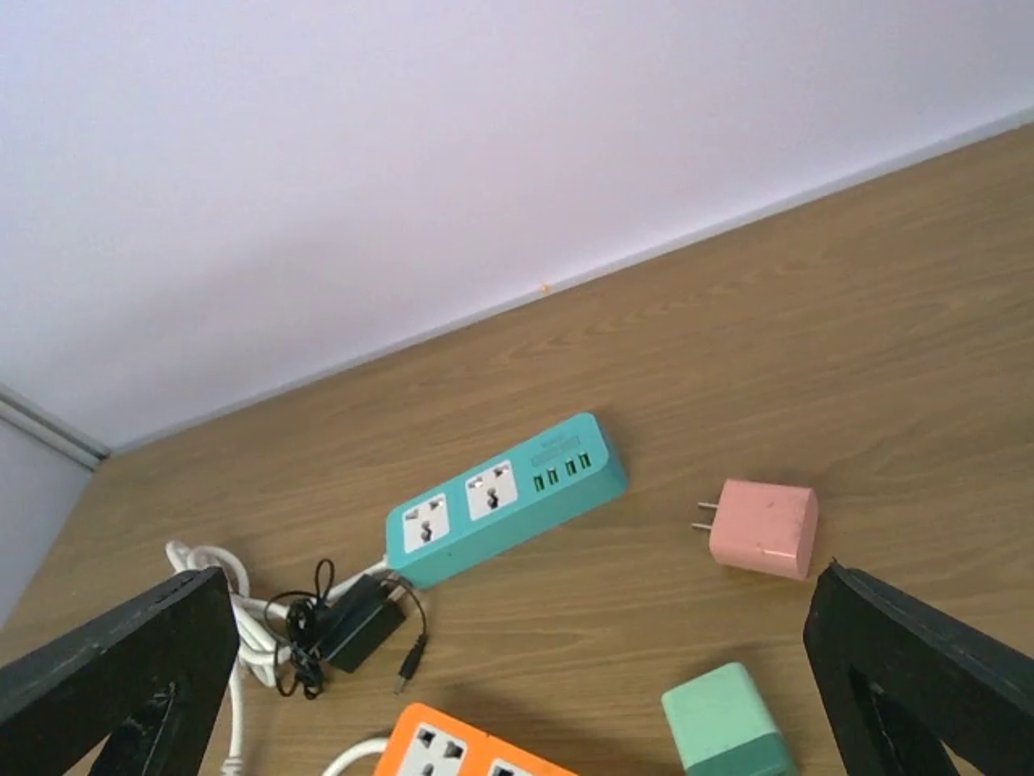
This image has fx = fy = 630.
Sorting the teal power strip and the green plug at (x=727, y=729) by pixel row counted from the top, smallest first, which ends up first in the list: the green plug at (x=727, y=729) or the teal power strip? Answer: the teal power strip
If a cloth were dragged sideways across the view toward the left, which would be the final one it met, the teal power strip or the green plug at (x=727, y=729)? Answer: the teal power strip
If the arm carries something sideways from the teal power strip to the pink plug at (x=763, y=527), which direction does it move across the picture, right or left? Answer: right
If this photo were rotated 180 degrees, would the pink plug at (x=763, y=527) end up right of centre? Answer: no
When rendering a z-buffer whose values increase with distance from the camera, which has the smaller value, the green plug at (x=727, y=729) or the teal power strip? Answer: the green plug
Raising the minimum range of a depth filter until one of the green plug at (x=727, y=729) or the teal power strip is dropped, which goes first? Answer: the green plug
